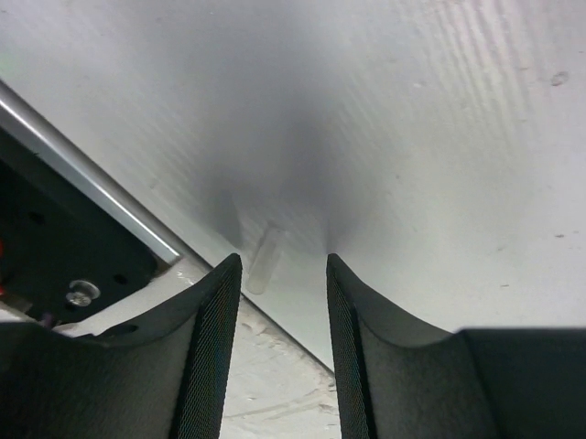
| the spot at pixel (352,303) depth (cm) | 10 |
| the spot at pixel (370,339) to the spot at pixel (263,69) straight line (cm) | 9 |
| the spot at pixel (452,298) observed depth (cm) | 17 |
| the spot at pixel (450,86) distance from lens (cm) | 11 |
